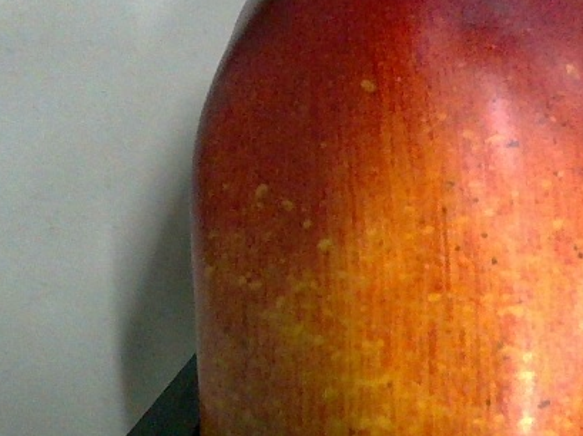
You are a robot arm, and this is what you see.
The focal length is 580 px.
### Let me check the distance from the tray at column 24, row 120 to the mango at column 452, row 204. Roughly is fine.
11 cm

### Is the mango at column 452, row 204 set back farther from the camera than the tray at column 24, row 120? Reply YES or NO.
NO.

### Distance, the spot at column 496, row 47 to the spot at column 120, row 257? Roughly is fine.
About 9 cm apart.

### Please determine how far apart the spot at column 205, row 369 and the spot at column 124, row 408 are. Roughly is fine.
5 cm

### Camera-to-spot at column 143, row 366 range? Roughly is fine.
12 cm or so.

